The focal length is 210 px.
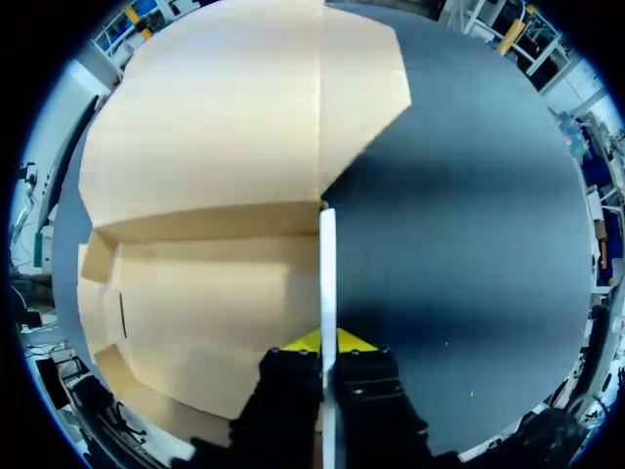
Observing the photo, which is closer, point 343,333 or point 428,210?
point 343,333

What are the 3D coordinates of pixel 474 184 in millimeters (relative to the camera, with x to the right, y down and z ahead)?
(111, -51, 119)

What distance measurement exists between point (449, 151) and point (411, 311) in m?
0.12

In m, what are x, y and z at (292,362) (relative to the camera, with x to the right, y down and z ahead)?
(-0.013, 0.043, 0.070)

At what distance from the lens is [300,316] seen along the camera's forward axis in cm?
11.4

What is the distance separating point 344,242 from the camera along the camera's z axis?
11.7 cm

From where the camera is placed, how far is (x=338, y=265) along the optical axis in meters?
0.12

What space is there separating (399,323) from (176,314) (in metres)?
0.15

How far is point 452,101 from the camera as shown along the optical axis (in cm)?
12.8

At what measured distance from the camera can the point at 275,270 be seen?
0.12 metres

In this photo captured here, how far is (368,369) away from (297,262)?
0.07m

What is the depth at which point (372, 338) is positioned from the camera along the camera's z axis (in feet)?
0.36

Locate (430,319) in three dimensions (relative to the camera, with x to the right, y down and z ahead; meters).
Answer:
(0.064, 0.043, 0.111)

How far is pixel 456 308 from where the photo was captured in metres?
0.11

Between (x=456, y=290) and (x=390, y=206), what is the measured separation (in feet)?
0.23

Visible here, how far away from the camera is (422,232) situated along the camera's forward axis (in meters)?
0.12

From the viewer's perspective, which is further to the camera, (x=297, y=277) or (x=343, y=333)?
(x=297, y=277)

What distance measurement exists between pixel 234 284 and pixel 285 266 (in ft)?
0.11

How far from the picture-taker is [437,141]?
0.404 feet

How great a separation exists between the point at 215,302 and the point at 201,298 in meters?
0.01
